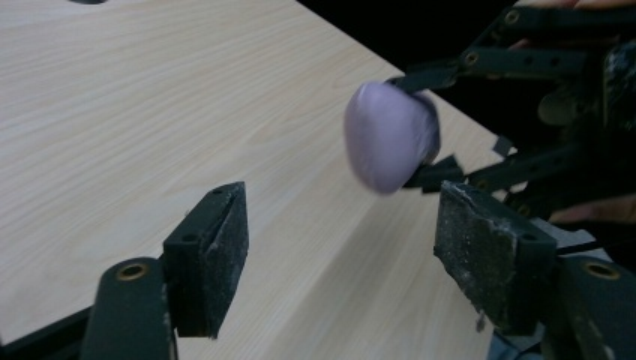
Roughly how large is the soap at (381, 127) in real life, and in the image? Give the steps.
Actual size ≈ 4.6 cm
Edges: (352, 98), (418, 164)
Apparent size = sqrt((418 - 352)^2 + (164 - 98)^2) = 93 px
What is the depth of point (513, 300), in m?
0.068
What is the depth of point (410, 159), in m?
0.156
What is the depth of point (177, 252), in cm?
6.6
